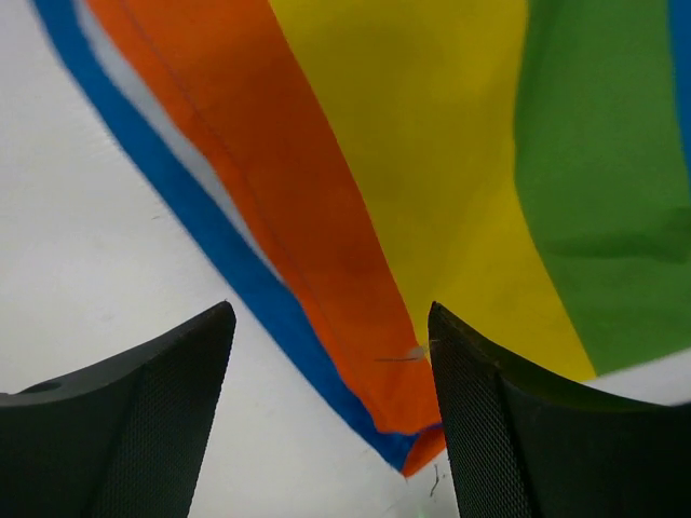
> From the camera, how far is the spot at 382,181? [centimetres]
19.3
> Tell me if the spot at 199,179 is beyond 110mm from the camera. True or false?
True
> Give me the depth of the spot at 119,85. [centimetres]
16.7
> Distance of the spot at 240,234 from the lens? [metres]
0.202
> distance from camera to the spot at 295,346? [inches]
9.4
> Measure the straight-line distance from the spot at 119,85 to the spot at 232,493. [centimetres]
28.1
